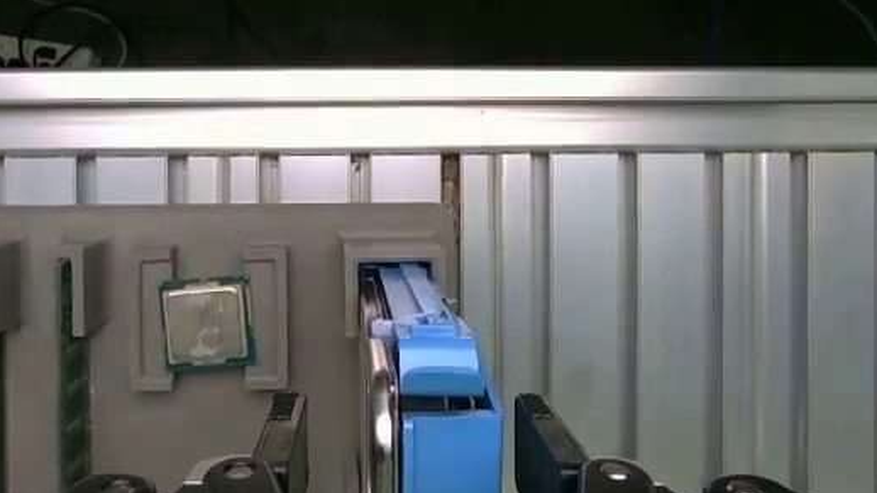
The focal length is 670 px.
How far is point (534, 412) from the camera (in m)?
0.138
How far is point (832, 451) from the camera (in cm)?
30.3
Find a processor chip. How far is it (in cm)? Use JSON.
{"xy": [204, 324], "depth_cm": 27.3}
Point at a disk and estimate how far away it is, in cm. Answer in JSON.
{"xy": [425, 422], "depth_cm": 13.7}
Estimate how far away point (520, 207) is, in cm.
29.9
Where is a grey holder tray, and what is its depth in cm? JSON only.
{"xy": [315, 234], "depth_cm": 28.8}
